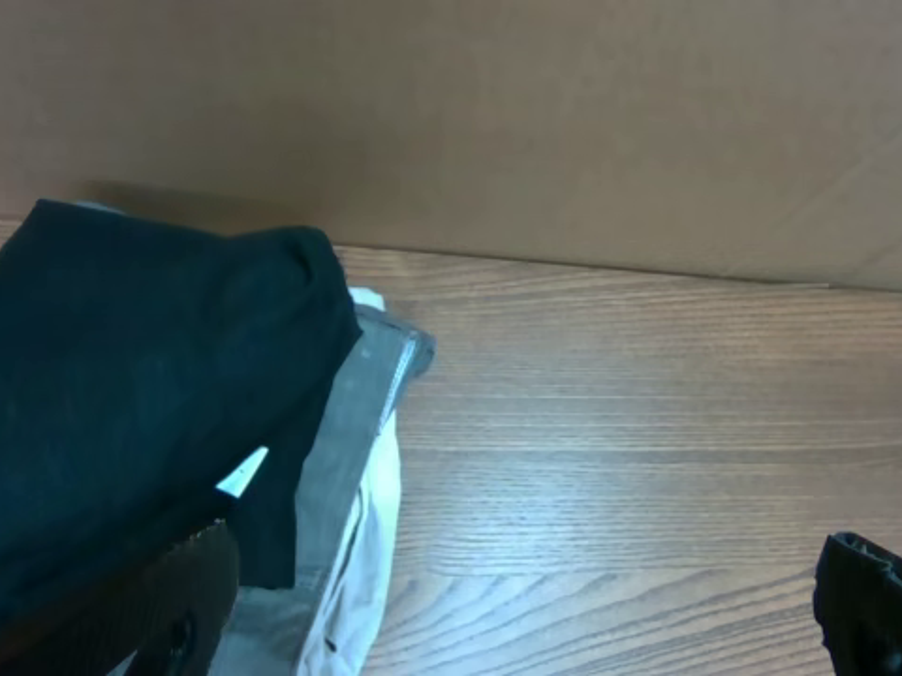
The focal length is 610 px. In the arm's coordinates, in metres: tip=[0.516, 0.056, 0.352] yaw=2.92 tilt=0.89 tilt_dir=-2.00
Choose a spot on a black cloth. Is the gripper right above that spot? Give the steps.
Black cloth: pixel (141, 340)
Spot straight below the gripper: (392, 587)
Offset right in the picture: about -0.136 m
Offset up in the picture: about 0.105 m
Picture right, in the arm's axes = (cos(yaw), sin(yaw)) = (cos(2.92), sin(2.92)) = (-0.976, 0.220)
Picture up, in the arm's axes = (-sin(yaw), cos(yaw)) = (-0.220, -0.976)
Move = offset right * picture right + offset up * picture up = -0.136 * (-0.976, 0.220) + 0.105 * (-0.220, -0.976) = (0.110, -0.132) m
New position = tip + move = (0.516, 0.056) + (0.110, -0.132) = (0.626, -0.076) m
Distance to move = sqrt(0.110^2 + (-0.132)^2) = 0.172 m
Lined up (within 0.02 m)? 0.172 >= 0.02, so no
